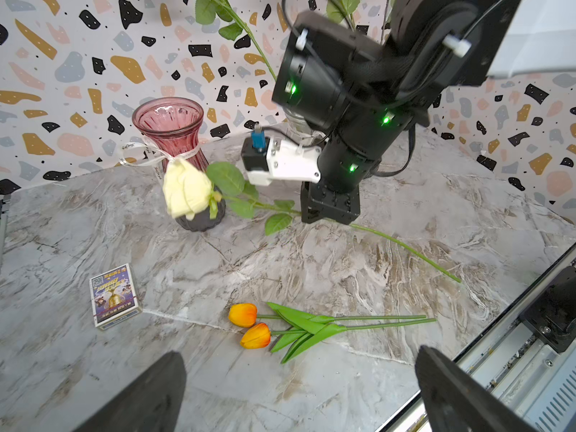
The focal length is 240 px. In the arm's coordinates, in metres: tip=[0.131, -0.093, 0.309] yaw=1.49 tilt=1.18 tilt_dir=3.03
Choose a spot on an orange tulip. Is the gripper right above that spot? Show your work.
Orange tulip: pixel (258, 336)
Spot straight below the gripper: (284, 421)
Error right in the image ≈ -0.042 m
Error up in the image ≈ 0.091 m
Image right, in the arm's axes = (cos(yaw), sin(yaw)) = (cos(1.49), sin(1.49)) = (0.081, 0.997)
Image up, in the arm's axes = (-sin(yaw), cos(yaw)) = (-0.997, 0.081)
Move = error right · image right + error up · image up = -0.042 · (0.081, 0.997) + 0.091 · (-0.997, 0.081) = (-0.094, -0.035) m
Target = tip + move = (0.131, -0.093) + (-0.094, -0.035) = (0.037, -0.128) m
Distance to move = √((-0.094)² + (-0.035)²) = 0.100 m
Lined up (within 0.02 m)? 0.100 ≥ 0.02, so no
